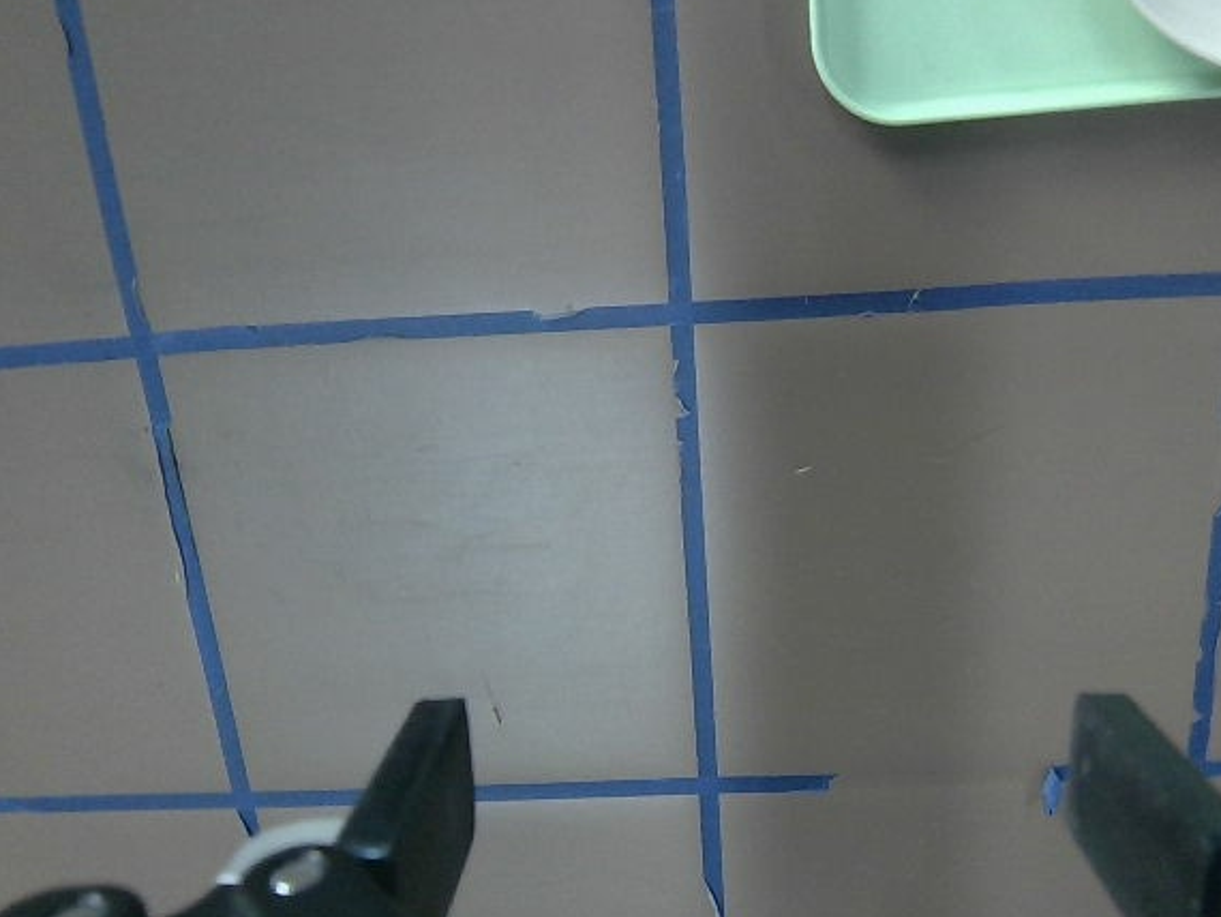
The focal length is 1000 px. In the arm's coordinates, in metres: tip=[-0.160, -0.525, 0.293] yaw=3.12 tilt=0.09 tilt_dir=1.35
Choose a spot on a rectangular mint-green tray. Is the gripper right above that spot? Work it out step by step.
Rectangular mint-green tray: pixel (915, 41)
Where the gripper would land: (748, 373)
Error right in the image ≈ 0.068 m
Error up in the image ≈ 0.133 m
Image right, in the arm's axes = (cos(yaw), sin(yaw)) = (cos(3.12), sin(3.12)) = (-1.000, 0.022)
Image up, in the arm's axes = (-sin(yaw), cos(yaw)) = (-0.022, -1.000)
Move = error right × image right + error up × image up = 0.068 × (-1.000, 0.022) + 0.133 × (-0.022, -1.000) = (-0.071, -0.132) m
New position = tip + move = (-0.160, -0.525) + (-0.071, -0.132) = (-0.231, -0.657) m
Distance to move = √((-0.071)² + (-0.132)²) = 0.150 m
Lined up (within 0.02 m)? 0.150 ≥ 0.02, so no
